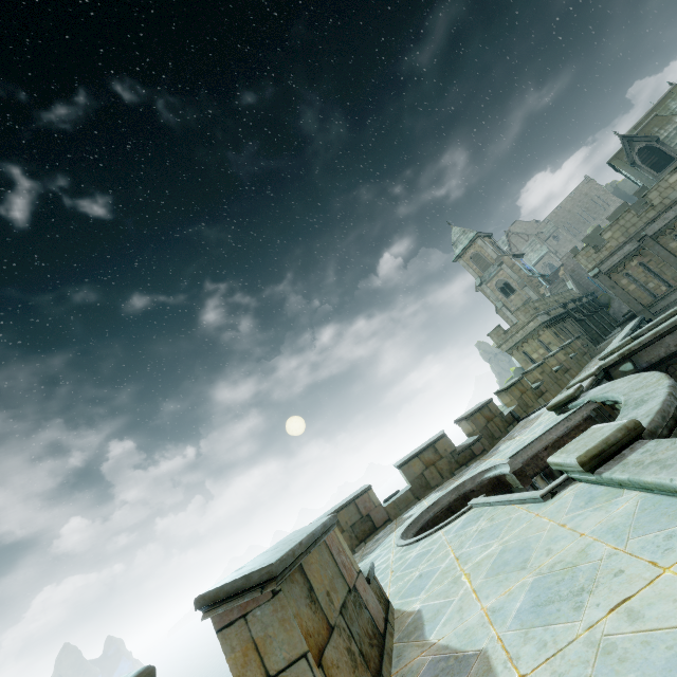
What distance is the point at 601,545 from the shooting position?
3.02 meters

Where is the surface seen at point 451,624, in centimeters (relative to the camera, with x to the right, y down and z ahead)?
(114, 289, 342)

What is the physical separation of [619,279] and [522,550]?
2756cm

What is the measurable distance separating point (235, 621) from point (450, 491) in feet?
29.2

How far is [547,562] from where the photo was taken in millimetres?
3326

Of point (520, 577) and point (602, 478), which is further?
point (602, 478)

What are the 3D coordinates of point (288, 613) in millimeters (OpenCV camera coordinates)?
(-365, 1994, 2459)

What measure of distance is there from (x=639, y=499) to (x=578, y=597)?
134 cm

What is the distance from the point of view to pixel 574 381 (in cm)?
1229

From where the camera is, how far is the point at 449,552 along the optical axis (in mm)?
5387

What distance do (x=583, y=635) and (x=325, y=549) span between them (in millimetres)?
2345

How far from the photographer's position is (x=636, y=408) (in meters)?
5.41

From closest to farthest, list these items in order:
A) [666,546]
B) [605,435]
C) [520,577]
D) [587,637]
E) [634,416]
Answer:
[587,637], [666,546], [520,577], [605,435], [634,416]

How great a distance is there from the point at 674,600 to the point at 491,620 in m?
1.53

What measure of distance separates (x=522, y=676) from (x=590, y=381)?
11464 mm

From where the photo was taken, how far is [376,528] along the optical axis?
11.8 metres

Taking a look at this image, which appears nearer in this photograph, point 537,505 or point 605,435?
point 605,435

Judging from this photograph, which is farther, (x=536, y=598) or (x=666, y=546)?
(x=536, y=598)

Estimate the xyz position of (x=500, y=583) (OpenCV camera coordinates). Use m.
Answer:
(1.69, 2.55, 3.53)

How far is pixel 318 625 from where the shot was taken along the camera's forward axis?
8.76 feet

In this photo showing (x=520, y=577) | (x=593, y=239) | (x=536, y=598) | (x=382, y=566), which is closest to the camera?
(x=536, y=598)

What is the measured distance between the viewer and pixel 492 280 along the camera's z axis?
51281mm

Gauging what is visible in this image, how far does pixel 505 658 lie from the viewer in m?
2.52
